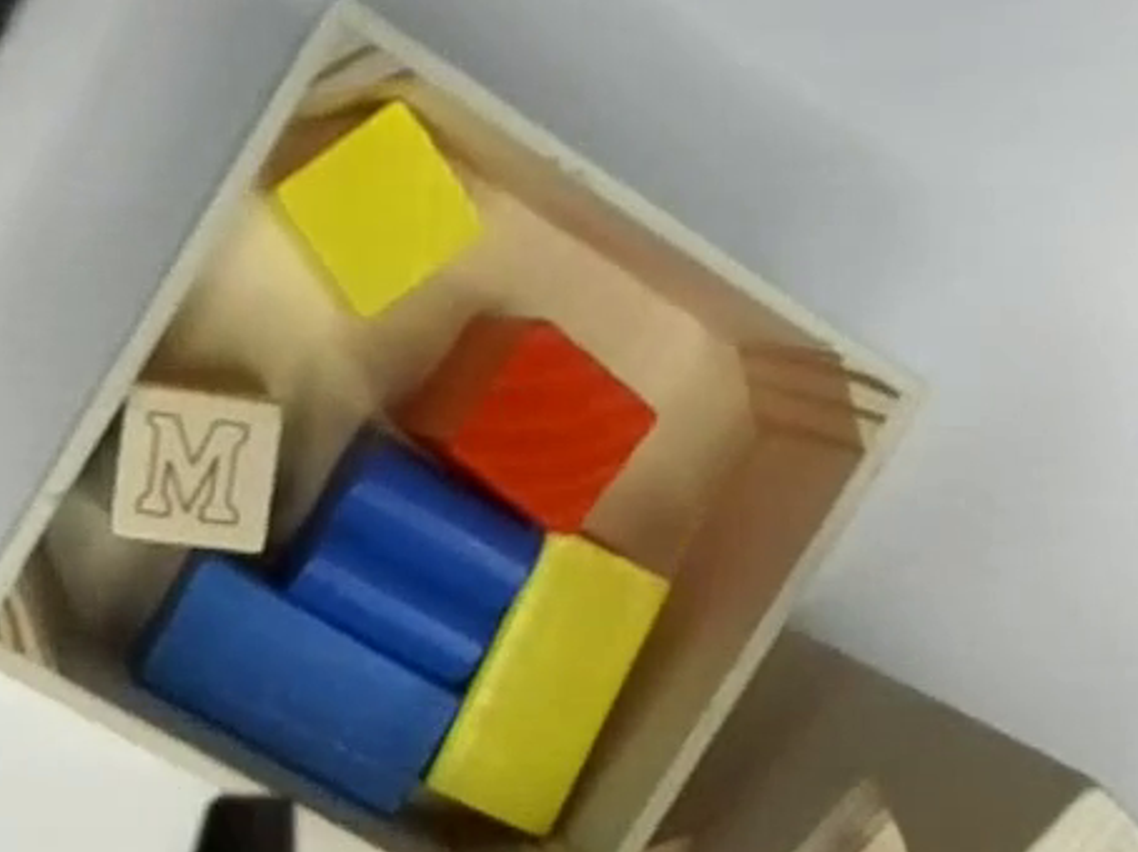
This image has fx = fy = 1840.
How far does the red block @ (542, 422) sit from the small plain cube @ (194, 467)? Measure in mm. Digits only.
Answer: 69
Report the depth value at the small plain cube. Measure in mm. Digits only.
Answer: 355
Width of the small plain cube greater than 54 millimetres? (yes/no)
Answer: no
At what distance from the camera does the red block appear? Measure in mm. Digits only.
Answer: 336
